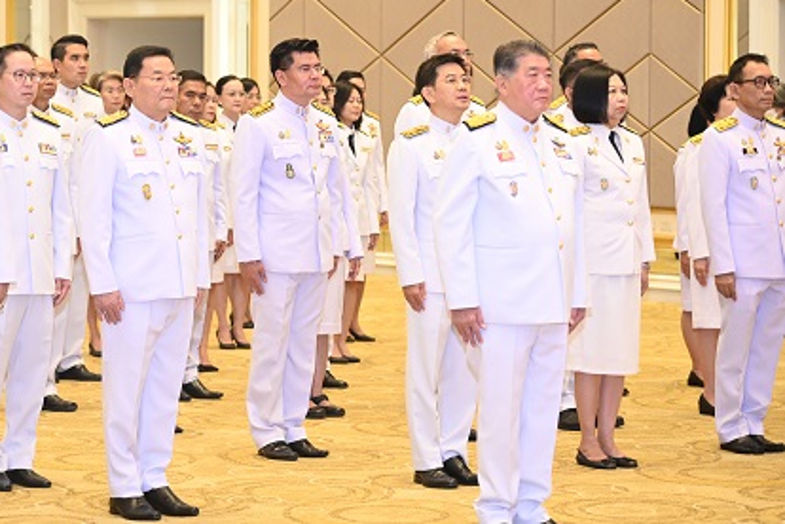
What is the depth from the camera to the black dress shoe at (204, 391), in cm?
1322.1
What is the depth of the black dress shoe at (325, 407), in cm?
1255.1
